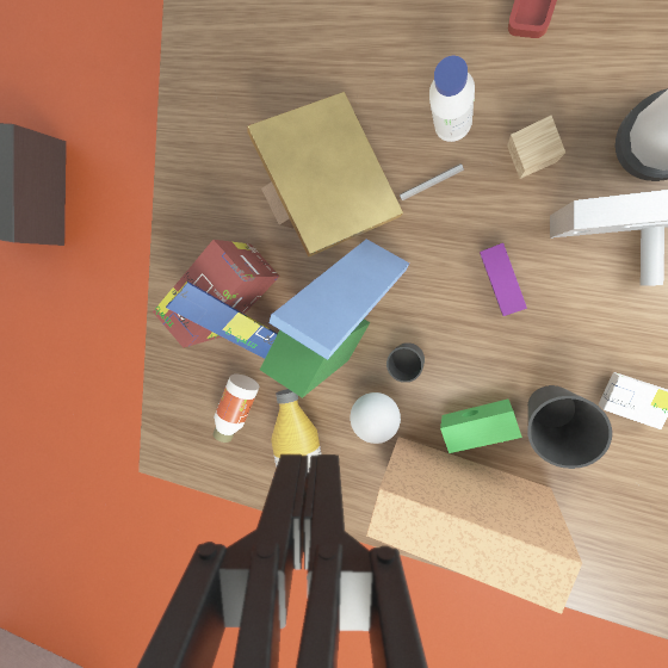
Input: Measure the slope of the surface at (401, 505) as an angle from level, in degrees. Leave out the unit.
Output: 1
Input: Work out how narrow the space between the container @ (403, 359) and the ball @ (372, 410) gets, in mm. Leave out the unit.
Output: 28
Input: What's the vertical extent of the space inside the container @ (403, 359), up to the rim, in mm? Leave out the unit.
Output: 37
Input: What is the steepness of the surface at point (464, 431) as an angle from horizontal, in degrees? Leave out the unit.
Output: 0
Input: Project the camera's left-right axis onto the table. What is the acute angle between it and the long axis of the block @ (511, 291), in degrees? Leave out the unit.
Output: 68
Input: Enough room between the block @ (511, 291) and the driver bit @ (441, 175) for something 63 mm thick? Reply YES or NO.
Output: YES.
